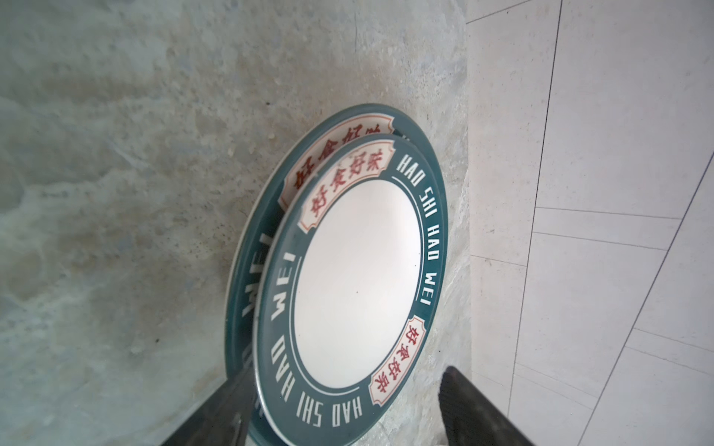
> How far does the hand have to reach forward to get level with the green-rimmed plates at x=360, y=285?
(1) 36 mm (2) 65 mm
2
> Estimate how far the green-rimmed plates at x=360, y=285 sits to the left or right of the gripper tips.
6 mm to the right
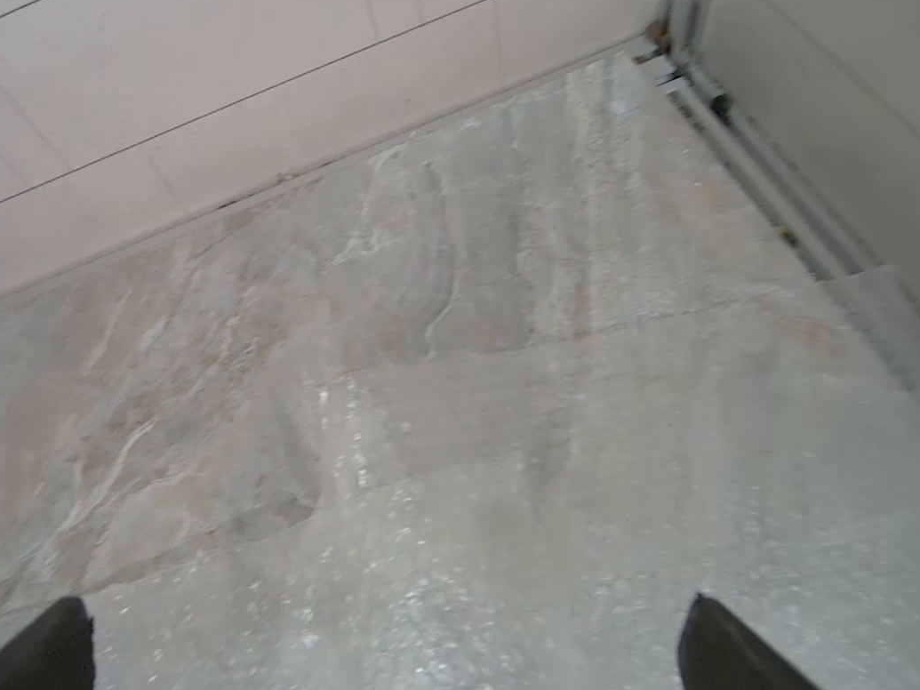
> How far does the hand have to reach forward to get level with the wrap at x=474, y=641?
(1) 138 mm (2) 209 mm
1
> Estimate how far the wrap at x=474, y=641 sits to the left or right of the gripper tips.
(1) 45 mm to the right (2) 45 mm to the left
1
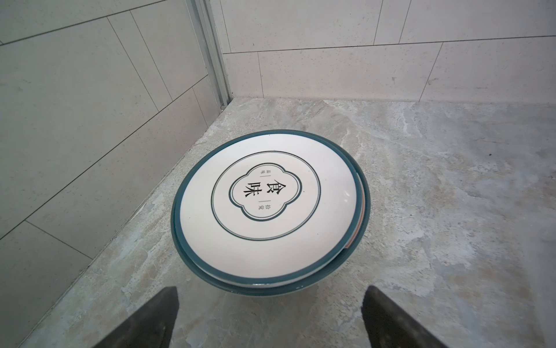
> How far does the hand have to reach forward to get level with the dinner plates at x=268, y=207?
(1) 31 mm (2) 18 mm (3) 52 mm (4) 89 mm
4
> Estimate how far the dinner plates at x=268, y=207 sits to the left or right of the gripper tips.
5 mm to the left
